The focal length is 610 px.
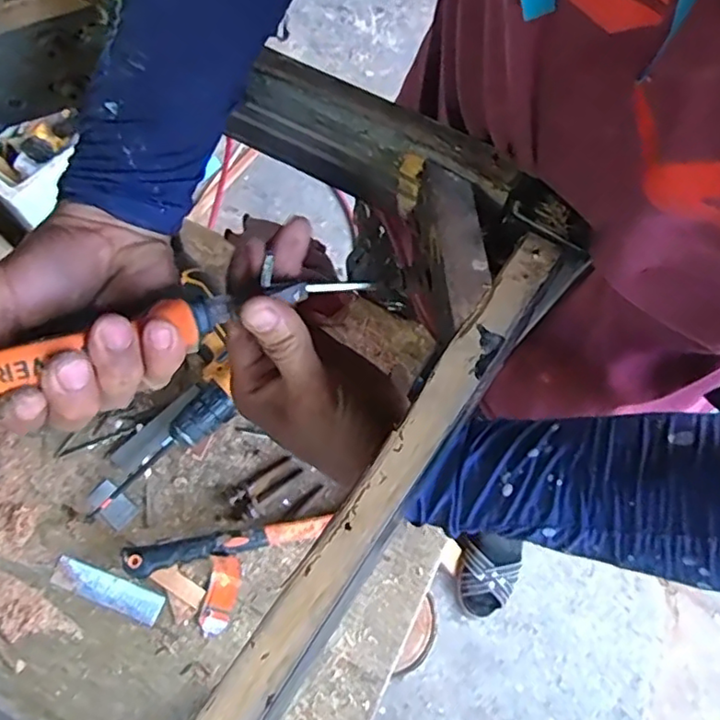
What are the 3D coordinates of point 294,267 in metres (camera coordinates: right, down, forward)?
(-0.035, -0.050, 0.331)

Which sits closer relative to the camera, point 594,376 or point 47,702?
point 594,376

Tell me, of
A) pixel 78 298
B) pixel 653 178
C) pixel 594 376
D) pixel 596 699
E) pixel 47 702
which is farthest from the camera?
pixel 596 699

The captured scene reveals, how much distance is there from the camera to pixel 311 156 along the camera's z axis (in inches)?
14.97

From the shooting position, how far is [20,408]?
10.09 inches

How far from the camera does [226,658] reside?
62.0 centimetres

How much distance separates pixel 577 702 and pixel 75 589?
2.847ft

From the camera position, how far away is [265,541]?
24.64 inches

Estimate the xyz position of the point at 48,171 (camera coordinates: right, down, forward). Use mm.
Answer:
(-535, -323, 1056)

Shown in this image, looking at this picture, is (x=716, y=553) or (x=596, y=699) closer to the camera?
(x=716, y=553)

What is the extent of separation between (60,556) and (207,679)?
203mm

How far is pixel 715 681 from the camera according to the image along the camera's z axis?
1164mm

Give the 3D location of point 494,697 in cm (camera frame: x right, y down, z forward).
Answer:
(23.1, 57.7, 105.1)

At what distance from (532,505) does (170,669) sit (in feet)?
1.561

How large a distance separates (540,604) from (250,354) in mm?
979

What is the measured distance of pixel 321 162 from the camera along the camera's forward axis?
1.248 ft

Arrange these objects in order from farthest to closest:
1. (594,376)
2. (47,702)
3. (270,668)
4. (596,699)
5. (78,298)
(596,699), (47,702), (594,376), (78,298), (270,668)

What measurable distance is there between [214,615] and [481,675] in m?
0.632

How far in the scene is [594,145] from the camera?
0.824 feet

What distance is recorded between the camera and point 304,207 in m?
1.447

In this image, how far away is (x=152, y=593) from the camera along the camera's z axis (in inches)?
25.12

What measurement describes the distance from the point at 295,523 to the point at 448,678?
615 mm

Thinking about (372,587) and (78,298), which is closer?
(78,298)
